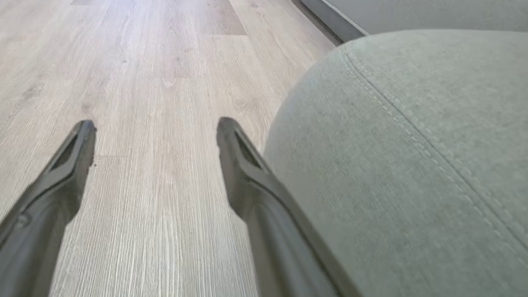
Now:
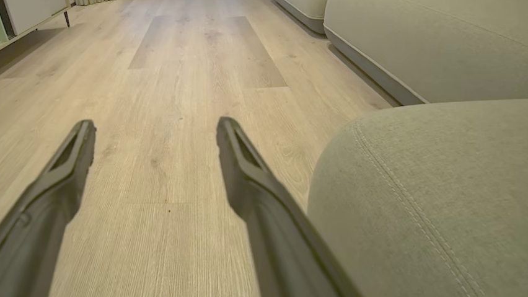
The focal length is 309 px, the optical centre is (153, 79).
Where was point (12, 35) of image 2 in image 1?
out of view
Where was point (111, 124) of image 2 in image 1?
[40, 63]
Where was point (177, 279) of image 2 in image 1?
[93, 249]
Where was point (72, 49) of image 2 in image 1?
out of view
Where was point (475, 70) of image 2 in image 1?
[462, 20]
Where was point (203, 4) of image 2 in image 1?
out of view
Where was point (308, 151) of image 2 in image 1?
[262, 103]
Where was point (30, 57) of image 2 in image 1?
out of view
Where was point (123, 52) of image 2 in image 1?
out of view
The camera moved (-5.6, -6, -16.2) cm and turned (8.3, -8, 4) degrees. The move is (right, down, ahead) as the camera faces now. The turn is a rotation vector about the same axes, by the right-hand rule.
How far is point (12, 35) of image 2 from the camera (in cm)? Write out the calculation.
Match in image 1: out of view, so can't triangulate
Depth by eye ≈ 189.6 cm
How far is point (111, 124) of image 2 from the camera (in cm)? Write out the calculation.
Match in image 1: (40, 63)
Lens distortion: small
Without the rotation = (40, 63) rotated by (-8.3, 8, -4) degrees = (87, 114)
Shift in x = 87 - 111 = -24 px
Pixels from centre = 87 - 153 = -66 px
Depth = (focal length * move right - pixels from centre * move ahead) / shift = (309 * (-5.6) - (-66) * (-16.2)) / (-24) = (-1730.4 - 1069.2) / (-24) = -2799.6 / (-24) = 116.6 cm
